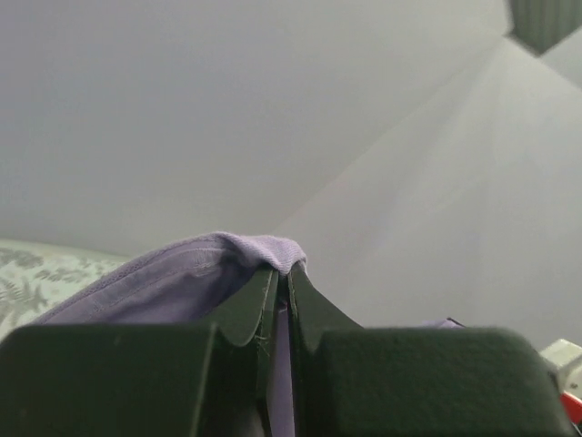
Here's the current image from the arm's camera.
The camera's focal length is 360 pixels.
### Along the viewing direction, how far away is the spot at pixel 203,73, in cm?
Somewhere near 58.5 cm.

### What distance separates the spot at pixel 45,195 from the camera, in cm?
63.6 cm from the camera.

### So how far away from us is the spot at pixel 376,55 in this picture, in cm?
About 71.4 cm from the camera.

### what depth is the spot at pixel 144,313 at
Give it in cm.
Depth: 12.5 cm.

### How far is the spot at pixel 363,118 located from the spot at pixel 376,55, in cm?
Close to 16.2 cm.

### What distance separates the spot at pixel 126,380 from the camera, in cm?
The camera is 3.0 cm from the spot at pixel 126,380.

